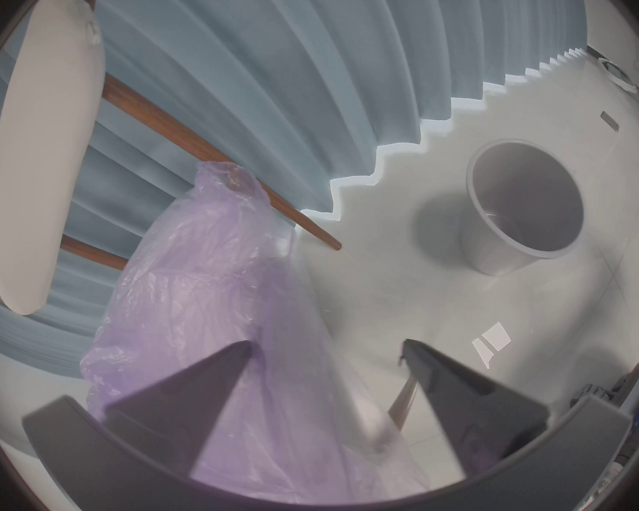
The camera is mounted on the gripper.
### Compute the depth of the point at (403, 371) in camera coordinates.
Somewhere near 16.3 in.

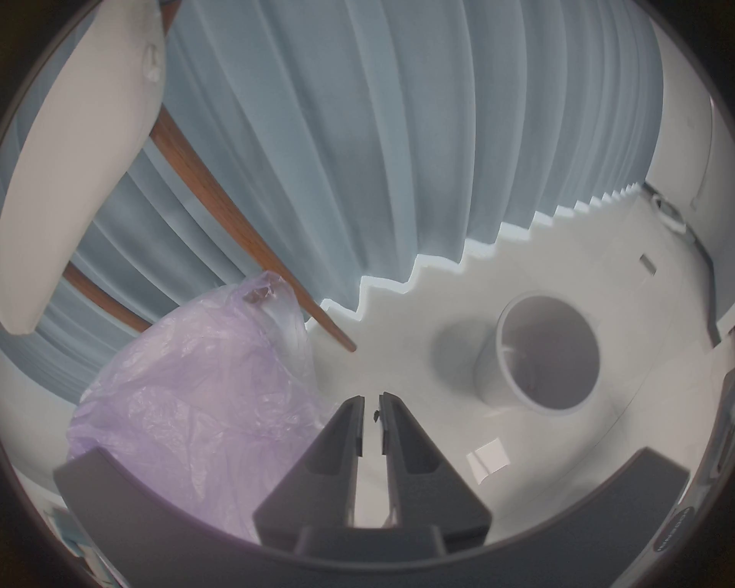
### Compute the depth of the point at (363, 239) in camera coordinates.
Somewhere near 21.9 in.

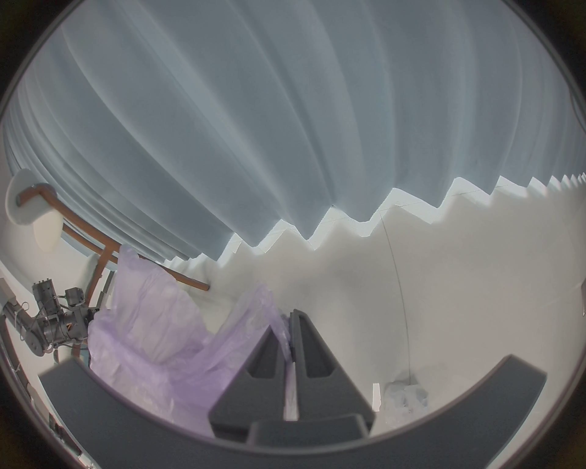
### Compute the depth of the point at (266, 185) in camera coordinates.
Somewhere near 11.7 in.

